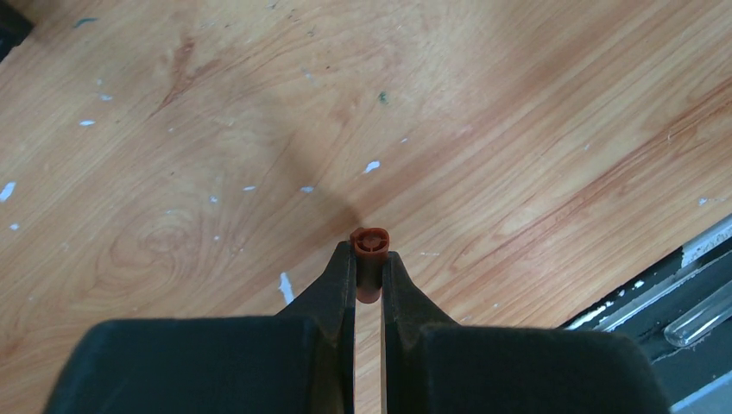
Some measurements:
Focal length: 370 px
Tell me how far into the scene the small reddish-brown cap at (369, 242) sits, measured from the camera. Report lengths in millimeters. 128 mm
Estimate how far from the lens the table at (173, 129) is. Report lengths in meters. 0.125 m
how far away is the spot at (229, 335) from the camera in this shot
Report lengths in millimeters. 33 mm
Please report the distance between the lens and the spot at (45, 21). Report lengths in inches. 4.2 in
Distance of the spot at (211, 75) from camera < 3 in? nope
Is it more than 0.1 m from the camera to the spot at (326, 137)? yep
